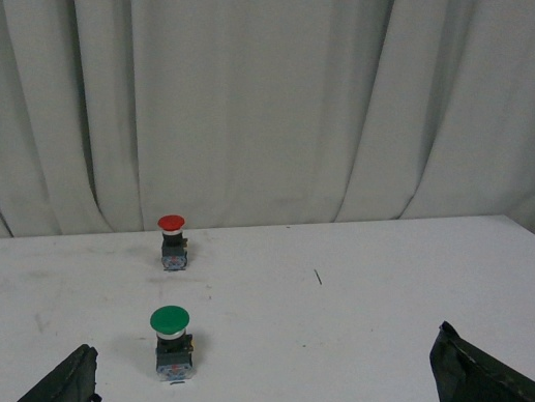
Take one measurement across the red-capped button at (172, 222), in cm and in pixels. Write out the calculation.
Real size ≈ 3.6 cm
Edge pixels: (158, 222), (184, 222)
Apparent size = 184 - 158 = 26 px
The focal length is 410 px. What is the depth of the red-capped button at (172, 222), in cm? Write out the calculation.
Depth = focal length * real size / apparent size = 410 * 3.6 / 26 = 56.8 cm
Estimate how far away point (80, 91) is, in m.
0.572
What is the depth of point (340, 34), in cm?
55.0
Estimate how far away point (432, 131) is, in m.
0.631
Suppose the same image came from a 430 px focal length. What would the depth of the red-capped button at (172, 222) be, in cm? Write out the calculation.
Depth = focal length * real size / apparent size = 430 * 3.6 / 26 = 59.5 cm
